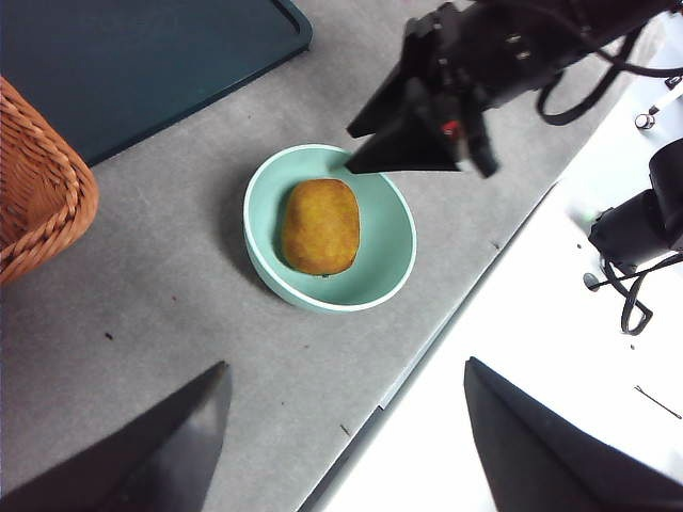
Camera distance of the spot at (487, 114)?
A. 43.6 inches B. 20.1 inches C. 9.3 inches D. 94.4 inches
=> B
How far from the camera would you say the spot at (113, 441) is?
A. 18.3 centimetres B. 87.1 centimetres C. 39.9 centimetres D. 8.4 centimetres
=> D
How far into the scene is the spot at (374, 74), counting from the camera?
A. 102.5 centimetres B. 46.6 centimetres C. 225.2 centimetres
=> B
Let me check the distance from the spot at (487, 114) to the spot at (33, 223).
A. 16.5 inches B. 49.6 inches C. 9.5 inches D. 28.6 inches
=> A
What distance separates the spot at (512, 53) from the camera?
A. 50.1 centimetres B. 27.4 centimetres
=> B
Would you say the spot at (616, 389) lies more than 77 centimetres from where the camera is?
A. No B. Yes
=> A
